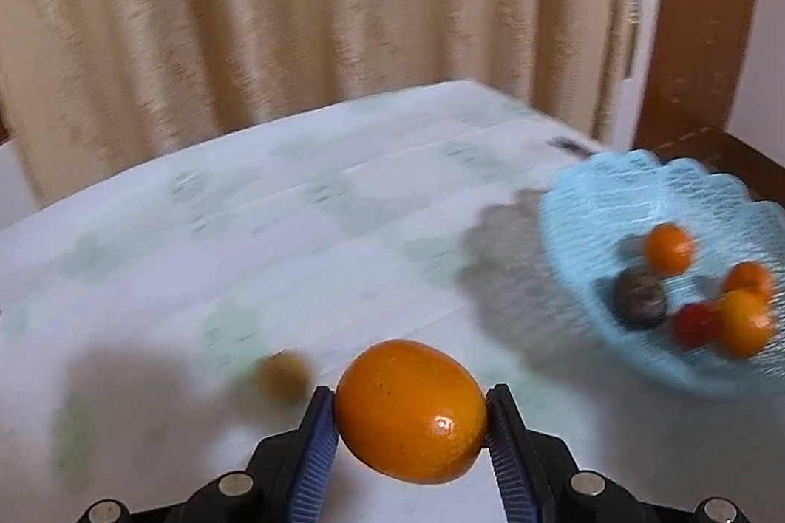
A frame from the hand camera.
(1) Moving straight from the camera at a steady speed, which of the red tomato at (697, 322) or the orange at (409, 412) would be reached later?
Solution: the red tomato
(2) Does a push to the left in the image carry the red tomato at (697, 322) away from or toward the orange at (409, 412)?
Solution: toward
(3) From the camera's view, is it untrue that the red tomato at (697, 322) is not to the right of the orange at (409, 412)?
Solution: yes
